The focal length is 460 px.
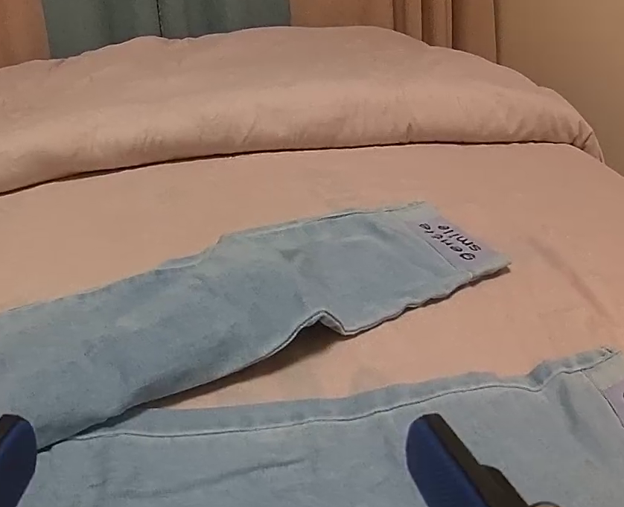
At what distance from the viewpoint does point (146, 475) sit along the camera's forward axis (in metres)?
0.201

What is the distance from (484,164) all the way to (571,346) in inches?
12.33

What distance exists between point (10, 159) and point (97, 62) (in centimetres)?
51.8

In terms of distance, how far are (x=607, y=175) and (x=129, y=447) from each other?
0.680m

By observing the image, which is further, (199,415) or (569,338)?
(569,338)

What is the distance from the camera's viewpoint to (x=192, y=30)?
1145 mm

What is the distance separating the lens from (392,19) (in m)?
1.221

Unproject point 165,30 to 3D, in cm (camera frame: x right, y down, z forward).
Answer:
(-37.8, -63.0, 112.2)

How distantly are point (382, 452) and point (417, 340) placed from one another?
0.093m

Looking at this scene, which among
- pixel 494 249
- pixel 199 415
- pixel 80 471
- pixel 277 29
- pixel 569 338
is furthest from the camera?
pixel 277 29

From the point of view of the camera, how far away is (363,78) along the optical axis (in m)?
0.604

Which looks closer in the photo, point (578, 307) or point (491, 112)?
point (578, 307)

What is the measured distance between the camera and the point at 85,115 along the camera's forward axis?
0.550 meters

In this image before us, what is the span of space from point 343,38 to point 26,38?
93.3cm

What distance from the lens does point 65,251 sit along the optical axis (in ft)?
1.283

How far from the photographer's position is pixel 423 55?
2.565 feet

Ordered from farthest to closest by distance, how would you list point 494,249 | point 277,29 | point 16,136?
point 277,29 > point 16,136 > point 494,249

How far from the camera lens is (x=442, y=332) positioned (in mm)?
300

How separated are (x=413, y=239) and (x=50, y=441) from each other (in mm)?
316

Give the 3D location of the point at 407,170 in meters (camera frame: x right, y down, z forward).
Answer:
(0.113, -0.096, 0.522)

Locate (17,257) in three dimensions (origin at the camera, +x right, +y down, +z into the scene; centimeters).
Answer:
(-28.8, 0.0, 38.5)

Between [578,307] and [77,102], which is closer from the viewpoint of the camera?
[578,307]

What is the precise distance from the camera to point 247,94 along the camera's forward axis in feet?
1.874
